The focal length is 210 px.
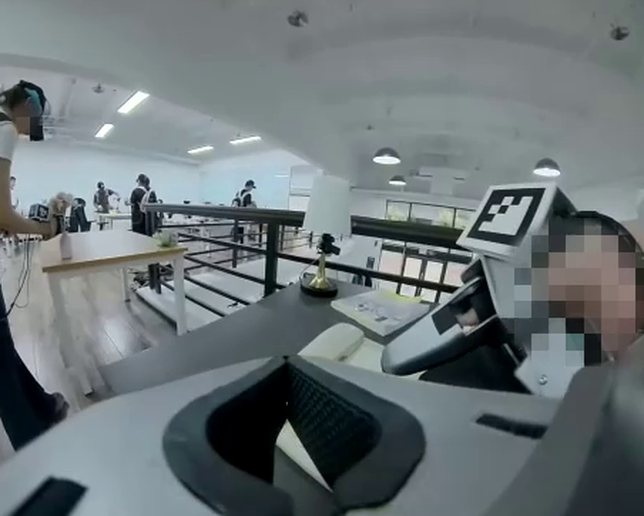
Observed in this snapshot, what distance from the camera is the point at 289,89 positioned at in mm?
3046

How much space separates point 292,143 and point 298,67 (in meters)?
1.40

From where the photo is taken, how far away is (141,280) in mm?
2041

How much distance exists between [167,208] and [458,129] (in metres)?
6.33

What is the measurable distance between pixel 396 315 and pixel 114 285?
3.11 metres

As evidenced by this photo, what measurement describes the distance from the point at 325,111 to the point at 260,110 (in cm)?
222.0

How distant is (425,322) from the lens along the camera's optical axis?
0.17 metres

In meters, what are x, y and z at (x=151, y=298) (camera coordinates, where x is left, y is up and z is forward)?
(1.696, -0.434, 1.729)

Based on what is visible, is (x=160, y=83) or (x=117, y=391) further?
(x=160, y=83)

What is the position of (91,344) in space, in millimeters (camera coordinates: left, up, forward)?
(1727, -707, 1017)

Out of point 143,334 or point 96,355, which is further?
point 143,334

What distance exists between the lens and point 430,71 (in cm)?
289.1

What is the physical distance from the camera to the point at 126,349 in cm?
112.5

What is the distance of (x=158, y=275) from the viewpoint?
71.57 inches

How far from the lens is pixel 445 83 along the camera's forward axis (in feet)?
10.23

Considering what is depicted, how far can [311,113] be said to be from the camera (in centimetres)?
381.9

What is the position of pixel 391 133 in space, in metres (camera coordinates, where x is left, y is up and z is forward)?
(-1.978, 3.350, 5.354)

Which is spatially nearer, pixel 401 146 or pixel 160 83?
pixel 160 83

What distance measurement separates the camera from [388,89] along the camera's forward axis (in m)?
3.54

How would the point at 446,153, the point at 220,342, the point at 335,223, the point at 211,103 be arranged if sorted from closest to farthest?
the point at 220,342, the point at 335,223, the point at 211,103, the point at 446,153

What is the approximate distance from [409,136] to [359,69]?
111.19 inches

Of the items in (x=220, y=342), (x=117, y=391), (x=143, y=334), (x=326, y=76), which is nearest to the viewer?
(x=117, y=391)

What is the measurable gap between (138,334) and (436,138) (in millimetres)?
7186
